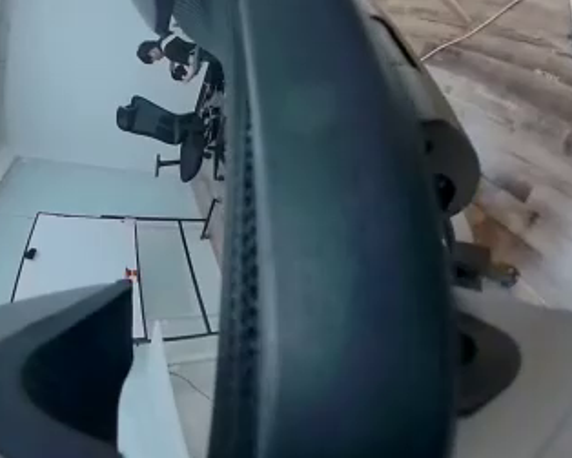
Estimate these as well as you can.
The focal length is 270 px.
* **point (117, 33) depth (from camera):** 2.1 m
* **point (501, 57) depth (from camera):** 0.7 m
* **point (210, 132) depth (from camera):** 2.2 m
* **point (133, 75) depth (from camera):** 2.5 m
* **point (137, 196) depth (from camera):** 3.0 m
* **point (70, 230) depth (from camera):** 1.9 m
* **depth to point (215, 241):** 2.7 m
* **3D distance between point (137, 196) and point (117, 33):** 1.9 m
